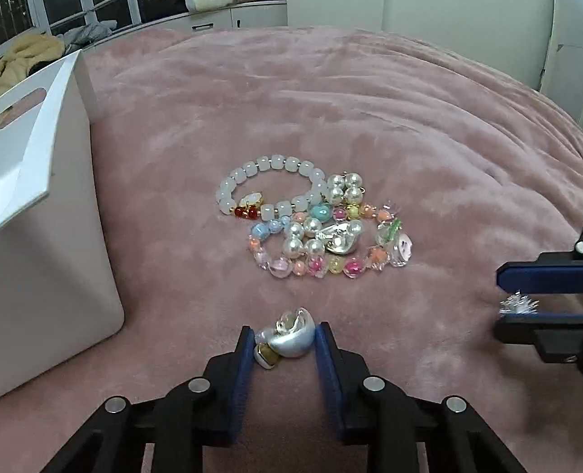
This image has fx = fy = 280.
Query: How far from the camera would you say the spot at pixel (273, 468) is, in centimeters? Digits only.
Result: 8.2
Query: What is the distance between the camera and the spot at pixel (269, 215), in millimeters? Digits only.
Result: 167
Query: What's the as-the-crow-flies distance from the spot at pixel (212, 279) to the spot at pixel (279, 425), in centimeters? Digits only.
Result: 8.0
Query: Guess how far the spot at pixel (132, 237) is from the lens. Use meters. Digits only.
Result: 0.156
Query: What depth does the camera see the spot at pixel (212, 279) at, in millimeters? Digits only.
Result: 139
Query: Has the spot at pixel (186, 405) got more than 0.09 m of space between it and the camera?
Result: no
